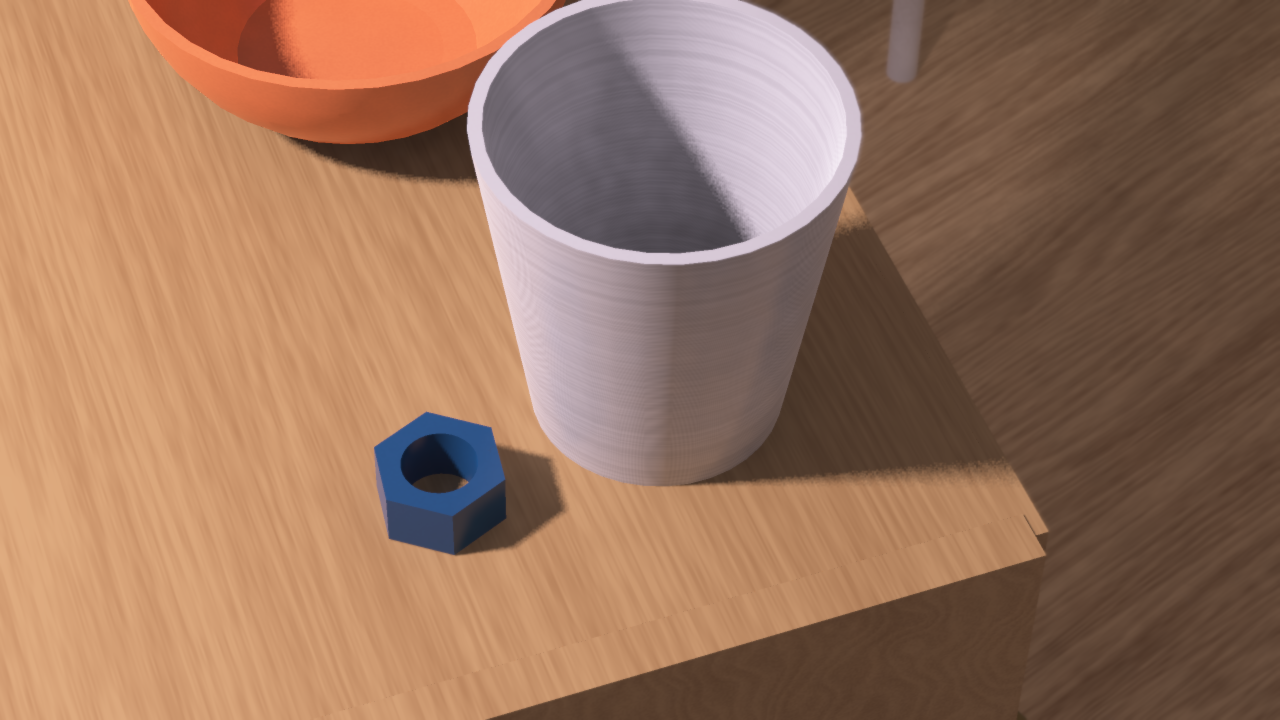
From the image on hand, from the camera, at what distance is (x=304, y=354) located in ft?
2.310

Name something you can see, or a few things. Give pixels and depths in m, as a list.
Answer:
- nut [440,455]: 0.677 m

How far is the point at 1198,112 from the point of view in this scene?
9.428ft

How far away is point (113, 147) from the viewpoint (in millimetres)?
747

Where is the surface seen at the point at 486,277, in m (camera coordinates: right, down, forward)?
(-0.035, -0.019, 0.721)

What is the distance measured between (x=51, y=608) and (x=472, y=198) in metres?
0.148

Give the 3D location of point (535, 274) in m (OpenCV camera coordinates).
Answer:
(-0.021, -0.017, 0.631)

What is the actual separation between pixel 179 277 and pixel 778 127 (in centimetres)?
14.8

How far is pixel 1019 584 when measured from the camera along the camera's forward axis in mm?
673

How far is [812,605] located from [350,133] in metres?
0.158

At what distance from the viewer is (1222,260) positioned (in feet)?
9.022

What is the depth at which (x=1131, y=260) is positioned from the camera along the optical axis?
9.017ft

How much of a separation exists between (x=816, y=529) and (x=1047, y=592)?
1.860m

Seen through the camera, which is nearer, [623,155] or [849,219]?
[623,155]

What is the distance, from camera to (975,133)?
2.851 metres

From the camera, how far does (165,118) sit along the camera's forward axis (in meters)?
0.754

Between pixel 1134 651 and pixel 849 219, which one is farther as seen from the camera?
pixel 1134 651

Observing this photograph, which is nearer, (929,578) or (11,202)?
(929,578)
